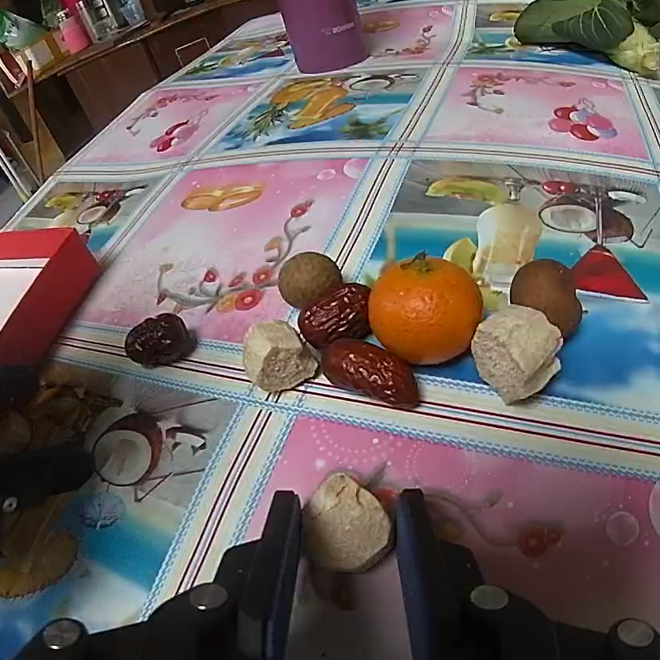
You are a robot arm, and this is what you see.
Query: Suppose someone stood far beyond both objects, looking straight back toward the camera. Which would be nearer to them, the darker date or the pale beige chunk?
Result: the darker date
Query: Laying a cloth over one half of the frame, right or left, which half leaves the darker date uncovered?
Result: right
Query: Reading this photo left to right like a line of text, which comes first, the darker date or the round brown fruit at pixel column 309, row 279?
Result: the darker date
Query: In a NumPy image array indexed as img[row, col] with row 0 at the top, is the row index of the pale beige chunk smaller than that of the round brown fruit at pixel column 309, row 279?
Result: no
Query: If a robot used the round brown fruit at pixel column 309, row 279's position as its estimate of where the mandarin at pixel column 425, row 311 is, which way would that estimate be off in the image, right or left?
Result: left
